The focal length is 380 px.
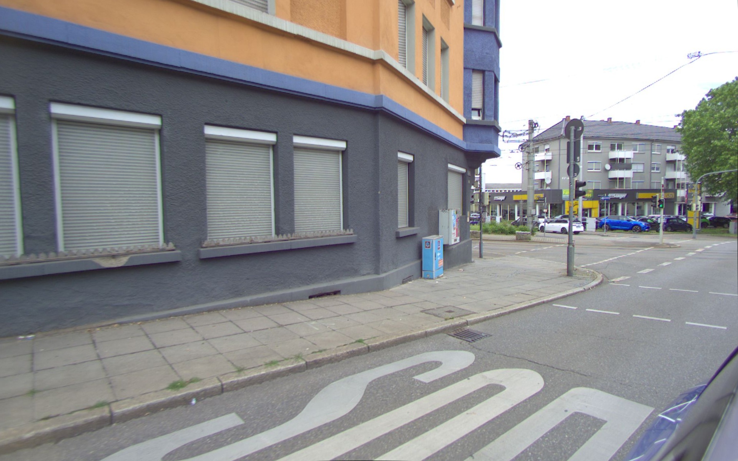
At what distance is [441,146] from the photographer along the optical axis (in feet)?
37.6

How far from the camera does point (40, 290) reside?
14.6 ft

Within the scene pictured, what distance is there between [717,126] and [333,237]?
4778cm

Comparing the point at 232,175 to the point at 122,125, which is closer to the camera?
the point at 122,125

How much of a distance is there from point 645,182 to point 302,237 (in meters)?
69.2

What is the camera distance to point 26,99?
4321mm

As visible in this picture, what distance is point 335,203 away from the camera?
7448 millimetres

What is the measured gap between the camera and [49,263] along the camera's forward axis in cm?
448

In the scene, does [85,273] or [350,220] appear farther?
[350,220]

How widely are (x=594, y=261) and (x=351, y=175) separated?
13291 millimetres

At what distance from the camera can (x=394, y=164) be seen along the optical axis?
840 cm

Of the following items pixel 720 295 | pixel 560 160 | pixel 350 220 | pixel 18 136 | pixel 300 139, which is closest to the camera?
pixel 18 136

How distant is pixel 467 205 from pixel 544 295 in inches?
265

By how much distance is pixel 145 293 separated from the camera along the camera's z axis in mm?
5184

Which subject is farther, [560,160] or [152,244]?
[560,160]

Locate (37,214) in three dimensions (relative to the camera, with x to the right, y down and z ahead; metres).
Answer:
(-3.78, -0.13, 4.41)

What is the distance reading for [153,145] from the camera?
537 cm

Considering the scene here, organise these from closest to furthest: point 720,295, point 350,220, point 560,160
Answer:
point 350,220, point 720,295, point 560,160

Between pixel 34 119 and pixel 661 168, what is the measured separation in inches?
2981

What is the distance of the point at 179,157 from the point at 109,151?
83 centimetres

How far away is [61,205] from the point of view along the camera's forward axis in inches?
186

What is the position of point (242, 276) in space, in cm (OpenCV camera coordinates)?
(-192, 76, 605)

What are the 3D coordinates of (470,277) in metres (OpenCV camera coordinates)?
(2.85, 1.33, 10.19)
